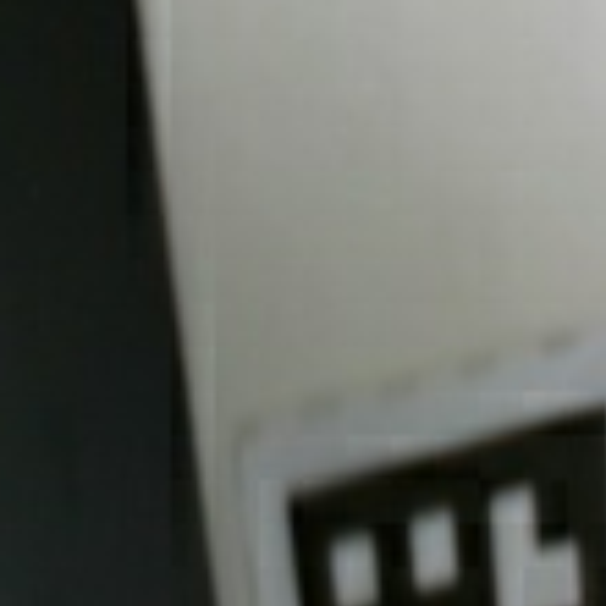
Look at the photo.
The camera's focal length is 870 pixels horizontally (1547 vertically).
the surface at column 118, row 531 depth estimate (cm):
19.0
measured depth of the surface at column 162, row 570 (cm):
19.1
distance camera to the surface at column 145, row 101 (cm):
17.3
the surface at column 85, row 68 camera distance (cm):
17.2
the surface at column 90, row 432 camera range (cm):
18.6
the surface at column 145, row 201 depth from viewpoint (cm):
17.6
